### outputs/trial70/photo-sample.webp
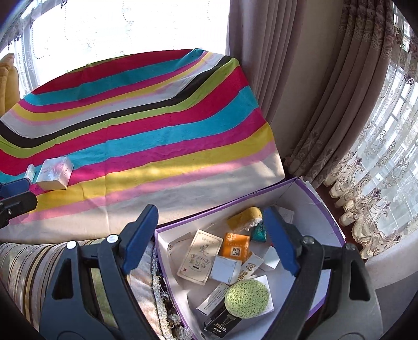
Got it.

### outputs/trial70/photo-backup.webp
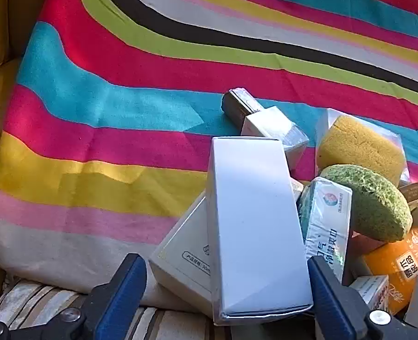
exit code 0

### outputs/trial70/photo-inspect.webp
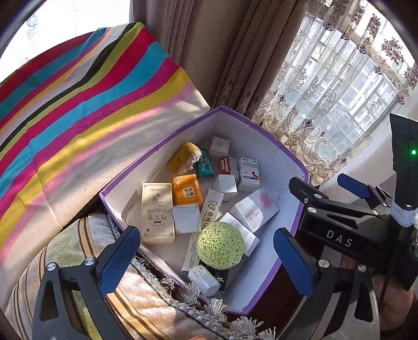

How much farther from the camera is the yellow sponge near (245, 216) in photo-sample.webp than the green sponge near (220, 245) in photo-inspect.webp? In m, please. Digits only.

0.053

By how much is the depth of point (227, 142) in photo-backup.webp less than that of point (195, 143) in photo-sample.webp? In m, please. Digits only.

0.214

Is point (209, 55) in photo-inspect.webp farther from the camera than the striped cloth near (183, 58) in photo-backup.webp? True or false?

true

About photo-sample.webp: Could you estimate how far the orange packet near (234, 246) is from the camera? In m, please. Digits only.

0.278

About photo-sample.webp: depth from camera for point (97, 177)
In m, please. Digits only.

0.255

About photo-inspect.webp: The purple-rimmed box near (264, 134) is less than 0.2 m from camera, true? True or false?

false

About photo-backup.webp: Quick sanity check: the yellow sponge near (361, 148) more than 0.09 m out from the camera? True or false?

true

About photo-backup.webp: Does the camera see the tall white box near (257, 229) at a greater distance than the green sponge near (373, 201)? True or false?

false

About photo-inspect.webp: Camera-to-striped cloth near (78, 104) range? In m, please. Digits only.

0.245

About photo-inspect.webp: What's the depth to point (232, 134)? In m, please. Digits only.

0.359

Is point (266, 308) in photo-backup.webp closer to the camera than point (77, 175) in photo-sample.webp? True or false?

true

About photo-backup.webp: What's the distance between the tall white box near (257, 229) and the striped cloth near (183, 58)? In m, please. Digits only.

0.284

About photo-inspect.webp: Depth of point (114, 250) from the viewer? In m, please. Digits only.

0.071

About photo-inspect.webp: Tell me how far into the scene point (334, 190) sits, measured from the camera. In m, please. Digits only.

0.847

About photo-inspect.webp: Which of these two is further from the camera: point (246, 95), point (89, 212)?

point (246, 95)

